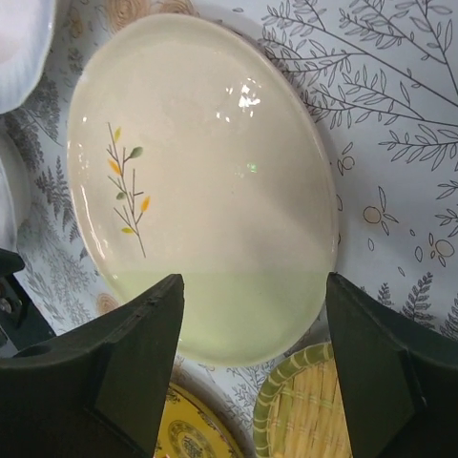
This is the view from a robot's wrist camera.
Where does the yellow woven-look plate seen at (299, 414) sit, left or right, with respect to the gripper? Should be right.
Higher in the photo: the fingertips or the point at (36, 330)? In the photo, the fingertips appear higher than the point at (36, 330).
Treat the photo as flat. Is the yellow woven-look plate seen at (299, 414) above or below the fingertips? The yellow woven-look plate seen at (299, 414) appears below the fingertips in the photo.
